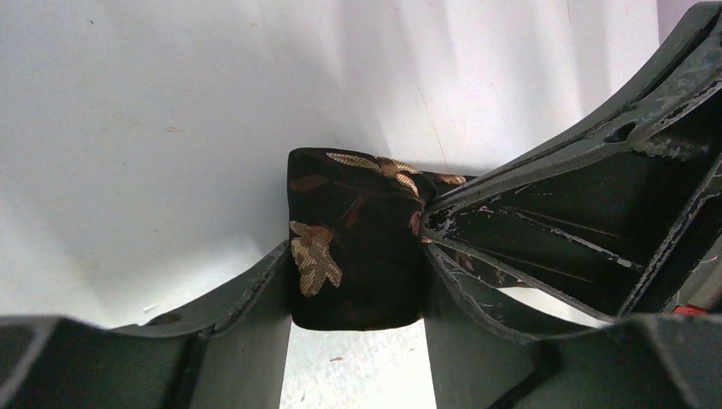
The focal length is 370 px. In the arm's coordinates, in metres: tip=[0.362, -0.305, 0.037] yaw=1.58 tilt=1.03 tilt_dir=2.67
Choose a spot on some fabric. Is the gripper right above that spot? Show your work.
Fabric: at (359, 193)
Where the gripper would land: (357, 248)
Error right in the image ≈ -0.019 m
Error up in the image ≈ 0.022 m
Image right, in the arm's axes = (cos(yaw), sin(yaw)) = (cos(1.58), sin(1.58)) = (-0.009, 1.000)
Image up, in the arm's axes = (-sin(yaw), cos(yaw)) = (-1.000, -0.009)
Move = error right · image right + error up · image up = -0.019 · (-0.009, 1.000) + 0.022 · (-1.000, -0.009) = (-0.022, -0.019) m
Target = tip + move = (0.362, -0.305) + (-0.022, -0.019) = (0.340, -0.324) m
Length of the move = √((-0.022)² + (-0.019)²) = 0.029 m
Lined up (within 0.02 m)? 0.029 ≥ 0.02, so no
